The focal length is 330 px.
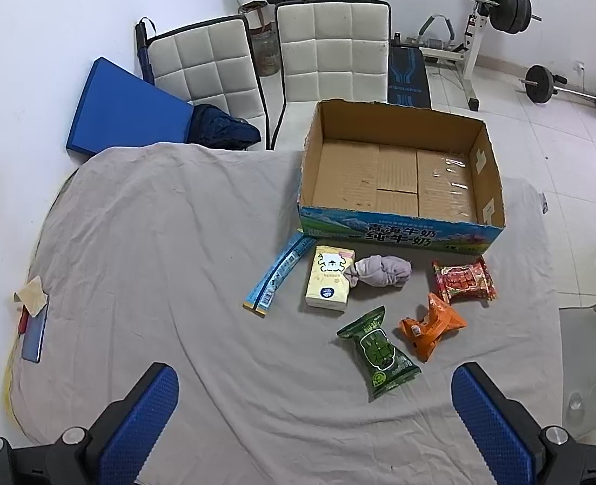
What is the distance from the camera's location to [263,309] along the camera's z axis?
0.50 m

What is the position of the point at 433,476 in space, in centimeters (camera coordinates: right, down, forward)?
(19.2, 33.6, 36.0)

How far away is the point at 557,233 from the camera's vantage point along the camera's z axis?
1.21 meters

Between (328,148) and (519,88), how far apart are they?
1991mm

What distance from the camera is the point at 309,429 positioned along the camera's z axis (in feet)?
1.34

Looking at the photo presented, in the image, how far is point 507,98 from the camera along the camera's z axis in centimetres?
165.9

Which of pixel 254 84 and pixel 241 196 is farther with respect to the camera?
pixel 254 84

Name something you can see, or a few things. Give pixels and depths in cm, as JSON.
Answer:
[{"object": "yellow tissue pack", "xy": [329, 278], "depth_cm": 49.3}, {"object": "red snack bag", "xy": [464, 279], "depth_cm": 48.3}, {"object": "knotted lilac cloth", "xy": [380, 270], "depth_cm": 48.1}, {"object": "grey-covered table", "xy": [161, 278], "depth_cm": 54.4}, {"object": "orange snack bag", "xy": [432, 325], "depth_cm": 44.0}, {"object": "open cardboard box", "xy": [401, 219], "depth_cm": 44.9}]

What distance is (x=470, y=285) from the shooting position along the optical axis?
1.566 feet

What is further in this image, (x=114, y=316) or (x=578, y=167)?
(x=578, y=167)

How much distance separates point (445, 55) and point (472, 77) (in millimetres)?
238

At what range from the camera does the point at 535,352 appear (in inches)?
16.58

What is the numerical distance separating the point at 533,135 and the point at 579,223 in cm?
59.5

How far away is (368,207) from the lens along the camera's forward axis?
22.27 inches

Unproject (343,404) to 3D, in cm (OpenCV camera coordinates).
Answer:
(6.2, 22.6, 42.1)

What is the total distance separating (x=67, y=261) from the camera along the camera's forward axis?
566 millimetres

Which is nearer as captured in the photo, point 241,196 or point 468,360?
point 468,360

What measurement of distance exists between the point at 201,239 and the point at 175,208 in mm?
93
